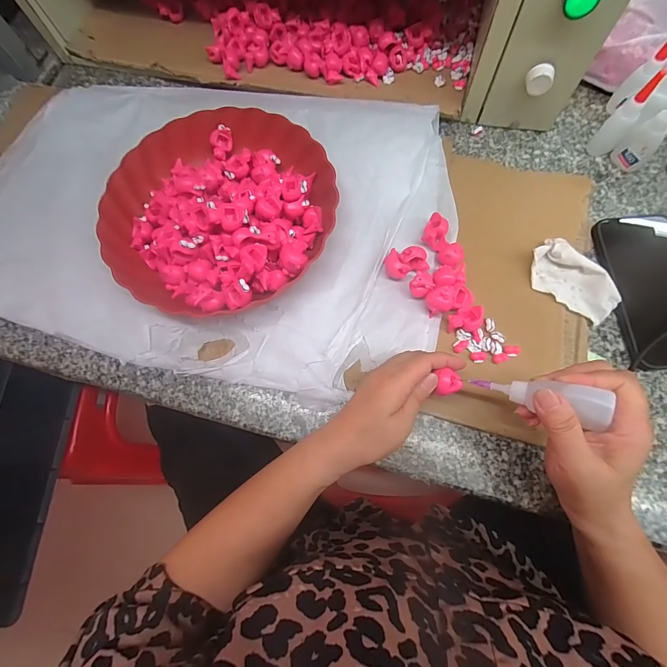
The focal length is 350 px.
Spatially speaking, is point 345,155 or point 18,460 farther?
point 18,460

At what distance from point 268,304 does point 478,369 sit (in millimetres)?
223

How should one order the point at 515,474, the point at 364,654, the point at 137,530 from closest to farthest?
the point at 364,654 → the point at 515,474 → the point at 137,530

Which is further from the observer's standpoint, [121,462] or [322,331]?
[121,462]

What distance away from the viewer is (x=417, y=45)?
0.437 meters

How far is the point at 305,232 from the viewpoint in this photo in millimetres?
370

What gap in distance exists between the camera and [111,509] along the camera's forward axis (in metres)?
1.248

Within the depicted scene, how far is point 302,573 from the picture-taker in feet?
0.764

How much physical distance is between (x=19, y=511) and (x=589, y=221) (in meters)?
0.848

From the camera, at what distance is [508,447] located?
32.8 centimetres

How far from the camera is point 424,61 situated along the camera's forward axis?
0.444 metres

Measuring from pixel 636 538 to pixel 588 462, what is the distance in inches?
3.36

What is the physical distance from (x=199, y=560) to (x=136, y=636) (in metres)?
0.064

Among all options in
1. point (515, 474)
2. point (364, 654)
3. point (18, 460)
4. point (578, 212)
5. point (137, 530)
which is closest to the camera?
point (364, 654)

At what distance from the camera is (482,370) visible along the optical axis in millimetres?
344

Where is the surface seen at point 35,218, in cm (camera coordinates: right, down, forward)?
(-35.0, -13.5, 41.2)

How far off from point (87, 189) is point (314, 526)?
49.6cm

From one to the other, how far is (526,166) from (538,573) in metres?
0.479

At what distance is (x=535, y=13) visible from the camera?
1.059 ft

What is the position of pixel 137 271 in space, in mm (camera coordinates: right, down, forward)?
(-203, -64, 363)

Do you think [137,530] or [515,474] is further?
[137,530]

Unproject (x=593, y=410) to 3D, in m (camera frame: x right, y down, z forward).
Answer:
(0.175, 0.052, 0.237)

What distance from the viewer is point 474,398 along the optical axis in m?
0.335
